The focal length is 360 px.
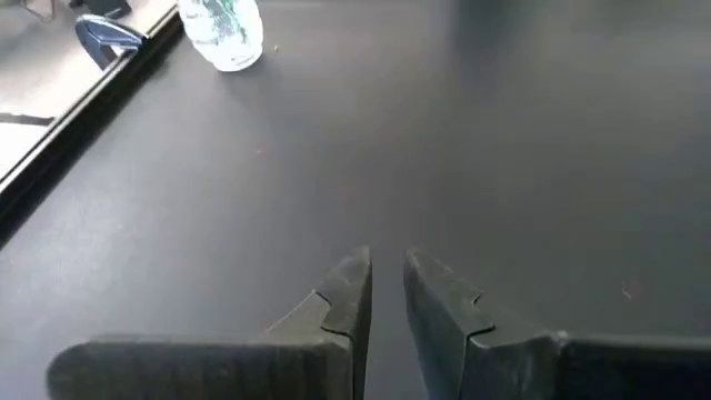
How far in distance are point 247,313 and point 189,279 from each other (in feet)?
0.17

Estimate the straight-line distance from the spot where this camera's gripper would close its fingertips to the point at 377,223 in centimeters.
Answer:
12.6

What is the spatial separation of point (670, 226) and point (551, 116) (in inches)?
4.20

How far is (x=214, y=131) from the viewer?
0.32m

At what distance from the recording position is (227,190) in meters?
0.27

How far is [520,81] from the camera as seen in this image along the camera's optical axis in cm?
29.6

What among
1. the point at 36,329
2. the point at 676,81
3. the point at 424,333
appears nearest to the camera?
the point at 424,333

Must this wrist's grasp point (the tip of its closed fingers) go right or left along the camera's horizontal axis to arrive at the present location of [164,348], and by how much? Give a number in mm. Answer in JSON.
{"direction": "left", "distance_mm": 29}

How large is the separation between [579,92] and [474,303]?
0.28 metres

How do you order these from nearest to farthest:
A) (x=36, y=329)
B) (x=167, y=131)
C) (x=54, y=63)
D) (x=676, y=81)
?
(x=36, y=329) < (x=676, y=81) < (x=167, y=131) < (x=54, y=63)

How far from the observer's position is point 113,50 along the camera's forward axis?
411 millimetres

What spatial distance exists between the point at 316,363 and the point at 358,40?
381 millimetres

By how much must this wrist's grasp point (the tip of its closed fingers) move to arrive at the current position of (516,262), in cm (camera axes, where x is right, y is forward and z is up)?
(8.0, 9.5, -1.5)

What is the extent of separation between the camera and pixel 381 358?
0.609ft

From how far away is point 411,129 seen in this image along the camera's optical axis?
0.28m

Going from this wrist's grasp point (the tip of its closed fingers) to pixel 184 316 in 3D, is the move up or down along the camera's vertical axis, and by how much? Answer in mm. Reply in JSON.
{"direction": "down", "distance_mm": 49}

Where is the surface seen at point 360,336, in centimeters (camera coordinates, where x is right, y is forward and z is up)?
(0.0, 6.3, -2.3)

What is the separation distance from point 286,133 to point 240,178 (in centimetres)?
5.4

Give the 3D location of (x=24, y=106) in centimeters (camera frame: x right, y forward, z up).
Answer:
(-196.6, 210.6, 57.4)

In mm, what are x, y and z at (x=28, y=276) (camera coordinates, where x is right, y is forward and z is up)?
(-236, 255, -52)

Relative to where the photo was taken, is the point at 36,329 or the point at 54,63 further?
the point at 54,63

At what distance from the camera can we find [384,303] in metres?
0.20

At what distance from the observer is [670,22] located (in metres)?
0.31

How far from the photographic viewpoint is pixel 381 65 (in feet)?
1.11

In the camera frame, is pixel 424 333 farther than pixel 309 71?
No

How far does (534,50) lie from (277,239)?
0.904 ft
